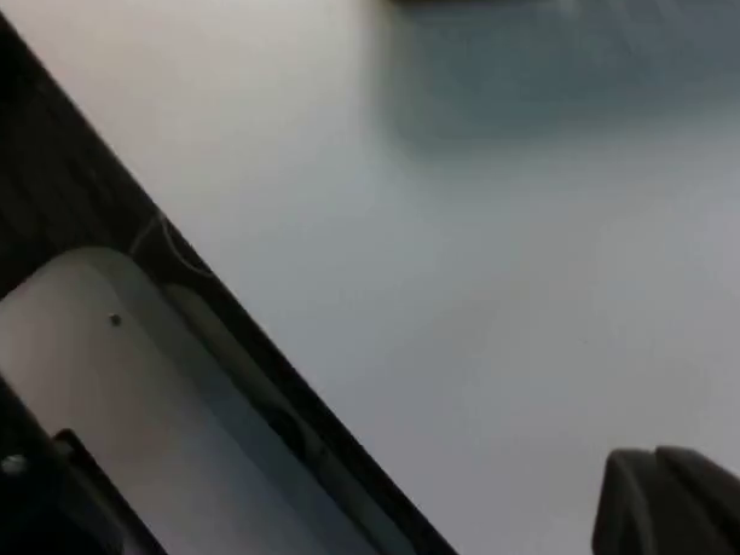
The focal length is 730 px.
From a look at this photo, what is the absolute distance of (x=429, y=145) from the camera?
15.26 inches

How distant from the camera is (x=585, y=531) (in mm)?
338

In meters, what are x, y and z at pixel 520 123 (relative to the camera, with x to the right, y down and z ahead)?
(0.078, -0.079, 0.384)

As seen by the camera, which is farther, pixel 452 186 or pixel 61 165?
pixel 61 165

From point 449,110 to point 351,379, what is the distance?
14.9cm

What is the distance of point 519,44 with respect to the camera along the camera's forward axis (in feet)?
1.29

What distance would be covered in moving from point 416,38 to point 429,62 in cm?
1.6

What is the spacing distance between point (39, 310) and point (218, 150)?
60.7 cm

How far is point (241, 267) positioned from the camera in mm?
388

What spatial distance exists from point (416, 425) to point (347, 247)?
0.10m

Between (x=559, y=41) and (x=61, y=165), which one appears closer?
(x=559, y=41)

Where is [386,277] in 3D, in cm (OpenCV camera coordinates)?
(0.8, 0.0, 37.6)

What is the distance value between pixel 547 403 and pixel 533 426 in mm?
13

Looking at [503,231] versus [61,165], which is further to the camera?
[61,165]

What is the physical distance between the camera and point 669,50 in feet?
1.25

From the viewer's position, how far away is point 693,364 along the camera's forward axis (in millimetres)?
347

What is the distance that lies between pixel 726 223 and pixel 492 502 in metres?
0.17

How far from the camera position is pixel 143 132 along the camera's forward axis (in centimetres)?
41.2

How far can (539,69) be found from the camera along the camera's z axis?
0.39m

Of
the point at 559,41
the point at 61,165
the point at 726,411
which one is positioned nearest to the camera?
the point at 726,411

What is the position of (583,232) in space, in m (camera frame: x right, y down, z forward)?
(0.106, -0.022, 0.367)

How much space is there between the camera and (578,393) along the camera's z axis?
35.1 cm

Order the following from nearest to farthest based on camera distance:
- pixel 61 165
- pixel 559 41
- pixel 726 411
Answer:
pixel 726 411 < pixel 559 41 < pixel 61 165
